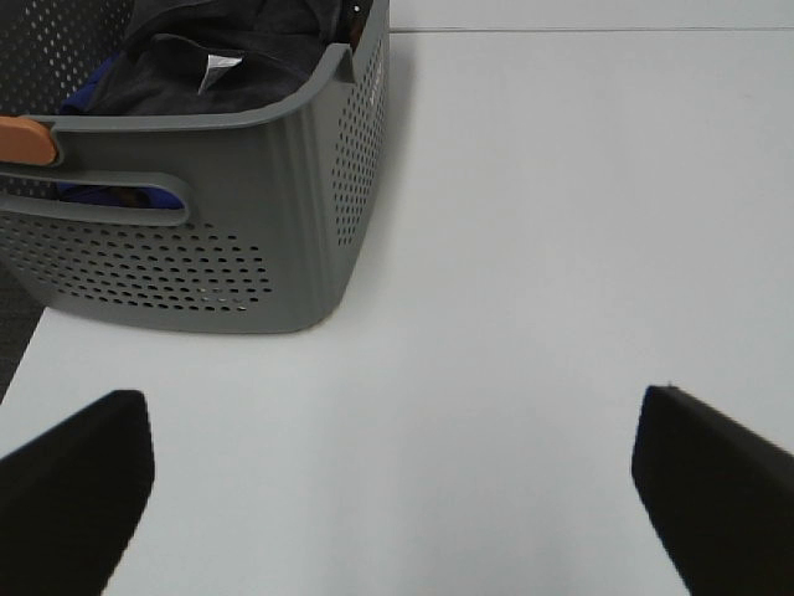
With the gripper at the image centre, which of its sides is less likely to bump the grey perforated basket located at (248,224), right or left?
[A] left [B] right

B

If I pad the canvas so the grey perforated basket located at (248,224) ends up centred, which side needs the extra padding, right or left?
[A] left [B] right

A

